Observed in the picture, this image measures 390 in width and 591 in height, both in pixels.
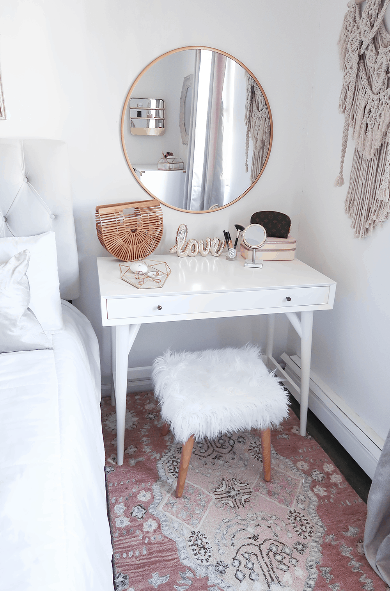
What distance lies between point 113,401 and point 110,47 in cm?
162

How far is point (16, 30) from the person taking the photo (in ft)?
5.36

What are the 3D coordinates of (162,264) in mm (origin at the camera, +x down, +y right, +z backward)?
(-138, -146, -1857)

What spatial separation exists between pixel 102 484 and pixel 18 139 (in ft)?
4.51

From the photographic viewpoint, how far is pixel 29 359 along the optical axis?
1322 mm

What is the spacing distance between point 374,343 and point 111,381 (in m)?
1.28

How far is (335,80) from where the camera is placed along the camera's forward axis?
1.84m

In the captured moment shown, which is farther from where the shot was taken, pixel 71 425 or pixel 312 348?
pixel 312 348

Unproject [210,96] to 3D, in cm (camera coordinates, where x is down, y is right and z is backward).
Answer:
(-90, 7, -189)

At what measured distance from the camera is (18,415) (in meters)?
1.04

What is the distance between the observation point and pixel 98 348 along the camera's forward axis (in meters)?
1.82

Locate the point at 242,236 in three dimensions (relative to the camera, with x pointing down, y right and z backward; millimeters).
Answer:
(-287, 232, -2047)

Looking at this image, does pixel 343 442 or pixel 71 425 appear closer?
pixel 71 425

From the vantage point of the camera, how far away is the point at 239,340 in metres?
2.35

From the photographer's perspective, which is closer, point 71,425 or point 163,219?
point 71,425

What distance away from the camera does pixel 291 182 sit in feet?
7.03

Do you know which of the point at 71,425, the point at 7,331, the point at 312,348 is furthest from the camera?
the point at 312,348

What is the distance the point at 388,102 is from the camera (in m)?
1.50

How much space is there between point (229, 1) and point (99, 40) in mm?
595

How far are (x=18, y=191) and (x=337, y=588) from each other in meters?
1.78

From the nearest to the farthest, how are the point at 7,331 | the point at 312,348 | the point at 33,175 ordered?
the point at 7,331 → the point at 33,175 → the point at 312,348

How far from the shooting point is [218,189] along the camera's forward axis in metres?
2.03

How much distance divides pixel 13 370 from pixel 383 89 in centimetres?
158
